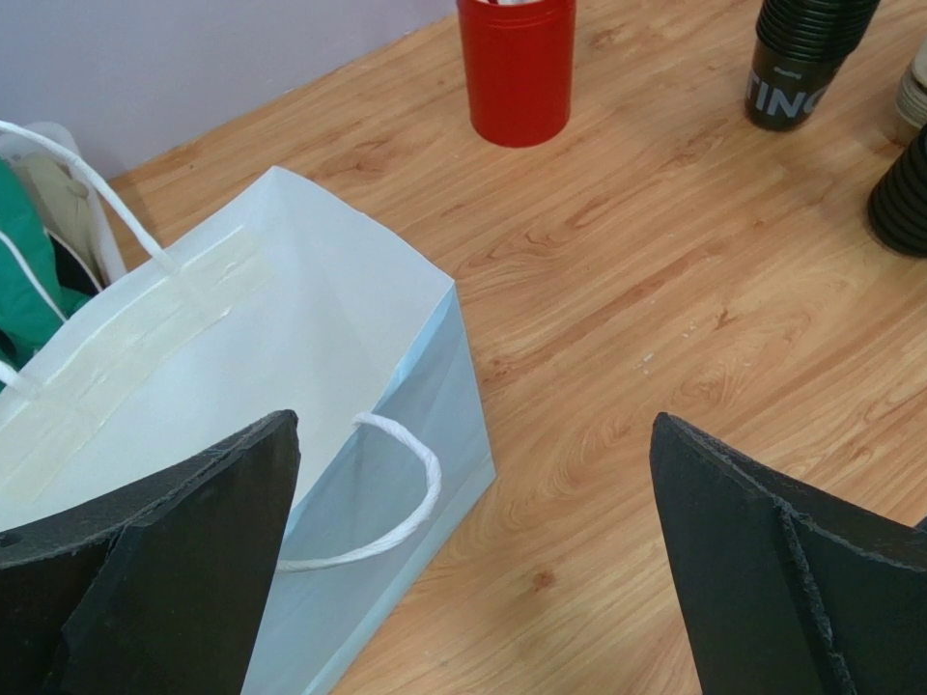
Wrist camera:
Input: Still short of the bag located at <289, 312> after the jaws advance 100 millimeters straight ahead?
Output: yes
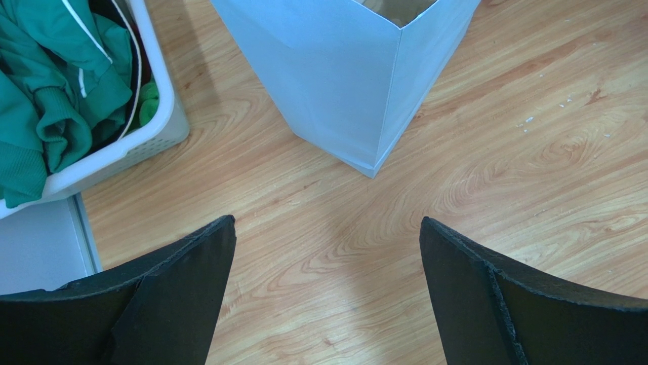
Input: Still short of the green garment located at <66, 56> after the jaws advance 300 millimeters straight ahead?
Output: no
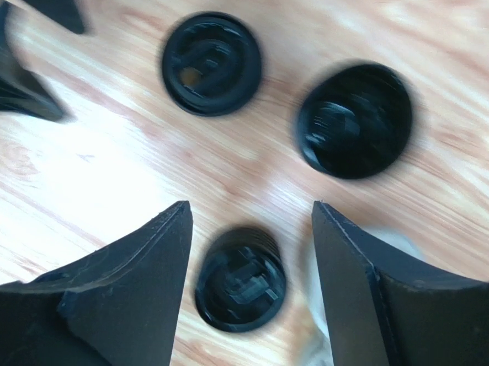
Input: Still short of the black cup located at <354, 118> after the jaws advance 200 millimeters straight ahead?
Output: no
